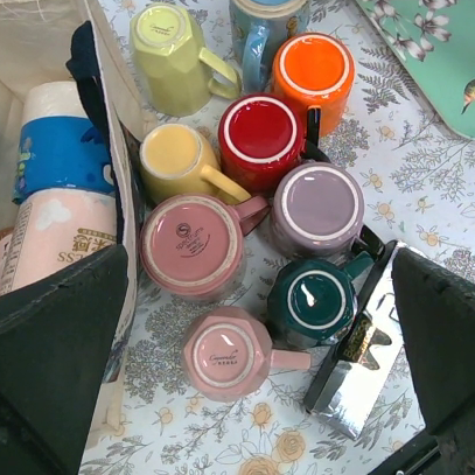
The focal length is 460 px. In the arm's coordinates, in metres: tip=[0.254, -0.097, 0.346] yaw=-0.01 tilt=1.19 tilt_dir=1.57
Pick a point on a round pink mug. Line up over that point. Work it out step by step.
Round pink mug: at (191, 236)
Going straight down, the gripper lands at: (259, 321)
Error right in the picture: about -0.057 m
Error up in the picture: about 0.060 m
Picture right, in the arm's axes = (cos(yaw), sin(yaw)) = (cos(-0.01), sin(-0.01)) = (1.000, -0.010)
Picture up, in the arm's axes = (-sin(yaw), cos(yaw)) = (0.010, 1.000)
Move = error right * picture right + error up * picture up = -0.057 * (1.000, -0.010) + 0.060 * (0.010, 1.000) = (-0.056, 0.061) m
New position = tip + move = (0.254, -0.097) + (-0.056, 0.061) = (0.198, -0.036) m
Distance to move = sqrt((-0.056)^2 + 0.061^2) = 0.083 m
Lined up already (within 0.02 m)? 0.083 >= 0.02, so no
